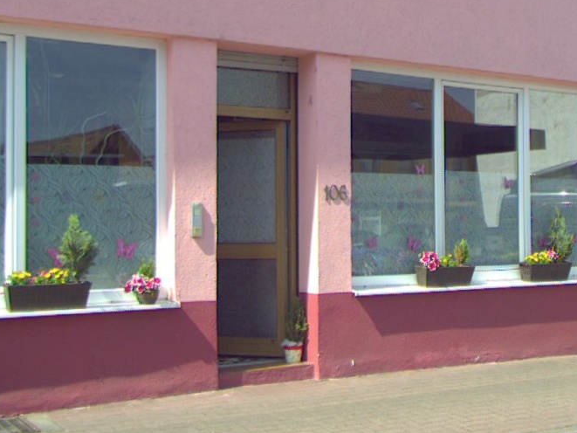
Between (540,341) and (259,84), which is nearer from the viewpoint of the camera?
(259,84)

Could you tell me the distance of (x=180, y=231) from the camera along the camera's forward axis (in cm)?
675

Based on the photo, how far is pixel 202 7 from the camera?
22.2 feet

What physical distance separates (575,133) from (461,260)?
259cm

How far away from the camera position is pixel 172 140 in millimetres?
6832

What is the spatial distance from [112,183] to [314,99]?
191 cm

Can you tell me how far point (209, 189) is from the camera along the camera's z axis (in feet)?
22.5

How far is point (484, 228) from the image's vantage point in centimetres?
867

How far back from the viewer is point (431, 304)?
799 cm

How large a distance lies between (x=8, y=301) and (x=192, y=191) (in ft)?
5.12

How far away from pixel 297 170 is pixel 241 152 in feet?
1.91

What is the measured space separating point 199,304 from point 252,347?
3.80 feet

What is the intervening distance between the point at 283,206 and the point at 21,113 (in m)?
2.45

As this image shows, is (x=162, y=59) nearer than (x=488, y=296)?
Yes

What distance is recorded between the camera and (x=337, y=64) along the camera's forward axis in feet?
24.5

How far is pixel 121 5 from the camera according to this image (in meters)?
6.42

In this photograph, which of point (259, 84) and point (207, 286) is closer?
point (207, 286)

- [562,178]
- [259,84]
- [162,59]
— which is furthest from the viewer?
[562,178]

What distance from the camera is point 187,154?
6.75 metres

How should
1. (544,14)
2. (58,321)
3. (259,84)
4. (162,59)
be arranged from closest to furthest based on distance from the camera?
(58,321)
(162,59)
(259,84)
(544,14)

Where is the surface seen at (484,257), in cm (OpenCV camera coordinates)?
(199, 39, 863)

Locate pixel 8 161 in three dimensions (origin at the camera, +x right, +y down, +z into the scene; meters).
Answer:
(-2.06, -0.39, 6.40)

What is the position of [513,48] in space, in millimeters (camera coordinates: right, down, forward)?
(2248, -1610, 8454)
